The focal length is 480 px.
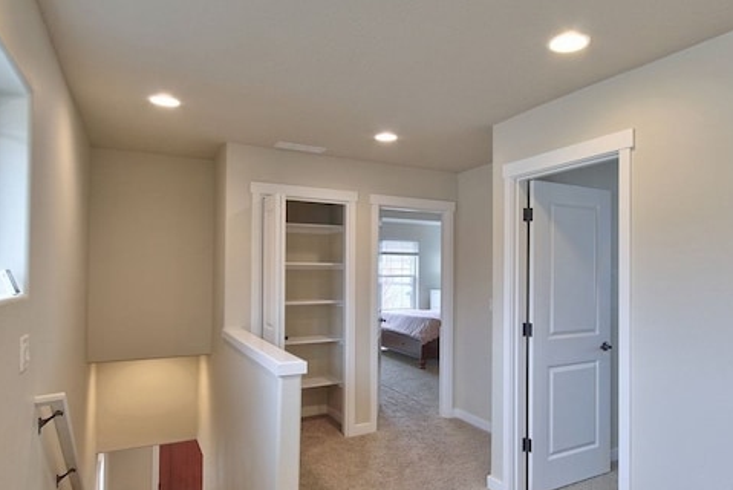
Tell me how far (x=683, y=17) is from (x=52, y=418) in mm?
3147

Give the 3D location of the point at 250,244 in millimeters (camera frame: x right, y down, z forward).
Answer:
(-945, 1, 4113)

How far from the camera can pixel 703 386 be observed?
1.95 meters

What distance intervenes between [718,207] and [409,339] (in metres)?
5.93

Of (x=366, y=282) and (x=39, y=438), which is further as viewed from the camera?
(x=366, y=282)

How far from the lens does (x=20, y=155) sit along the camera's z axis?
1932mm

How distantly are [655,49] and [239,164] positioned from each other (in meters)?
3.08

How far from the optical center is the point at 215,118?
11.3 feet

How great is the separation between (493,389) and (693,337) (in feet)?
4.66

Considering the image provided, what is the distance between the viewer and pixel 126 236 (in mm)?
4593

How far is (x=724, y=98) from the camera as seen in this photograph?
193cm

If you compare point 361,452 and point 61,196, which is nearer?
point 61,196

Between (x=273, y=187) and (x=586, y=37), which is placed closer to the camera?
(x=586, y=37)

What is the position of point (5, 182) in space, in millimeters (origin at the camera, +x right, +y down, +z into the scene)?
(-1304, -220, 1904)

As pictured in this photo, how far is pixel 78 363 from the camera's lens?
3828 mm

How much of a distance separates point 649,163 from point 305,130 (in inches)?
91.6

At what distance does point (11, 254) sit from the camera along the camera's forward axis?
6.33ft

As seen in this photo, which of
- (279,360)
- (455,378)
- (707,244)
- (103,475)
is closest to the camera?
(707,244)

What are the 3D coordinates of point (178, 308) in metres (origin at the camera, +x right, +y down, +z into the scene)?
(-1.75, 0.61, 4.72)

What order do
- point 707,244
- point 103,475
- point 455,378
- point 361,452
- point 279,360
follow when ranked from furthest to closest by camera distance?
point 103,475 → point 455,378 → point 361,452 → point 279,360 → point 707,244

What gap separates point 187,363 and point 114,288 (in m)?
1.37

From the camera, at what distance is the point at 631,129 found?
91.0 inches

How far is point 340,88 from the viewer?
9.11 feet
